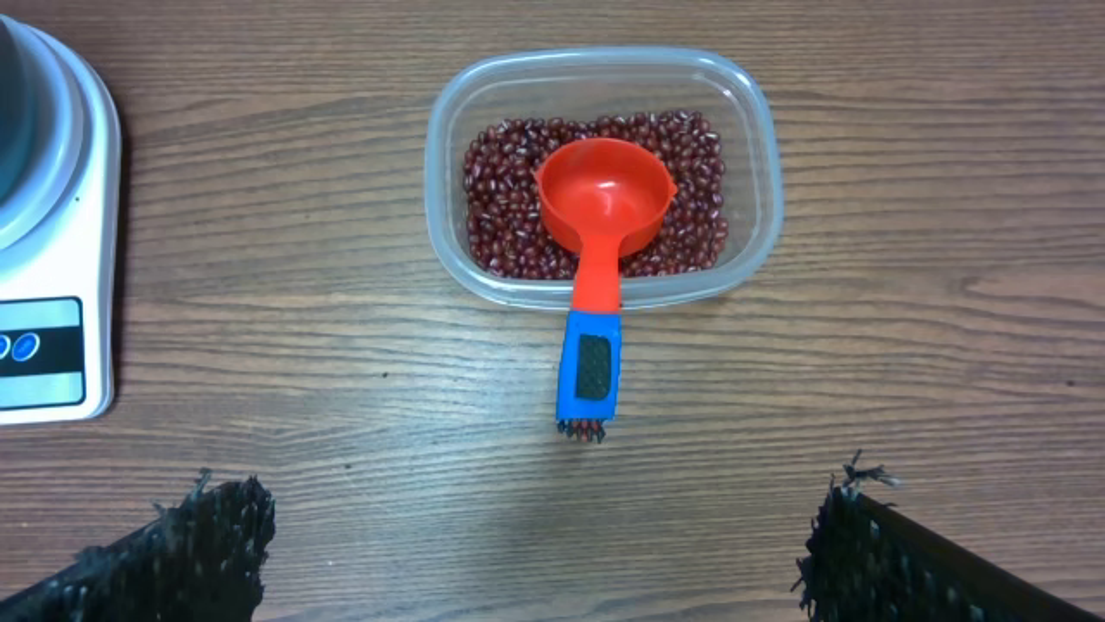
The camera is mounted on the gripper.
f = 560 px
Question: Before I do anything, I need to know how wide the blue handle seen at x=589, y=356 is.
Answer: 2.3 cm.

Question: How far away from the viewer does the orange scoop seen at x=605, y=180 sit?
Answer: 29.5 cm.

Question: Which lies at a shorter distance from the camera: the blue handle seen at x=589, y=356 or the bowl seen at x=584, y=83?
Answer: The blue handle.

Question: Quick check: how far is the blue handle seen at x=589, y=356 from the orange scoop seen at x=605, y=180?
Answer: 11.6 cm.

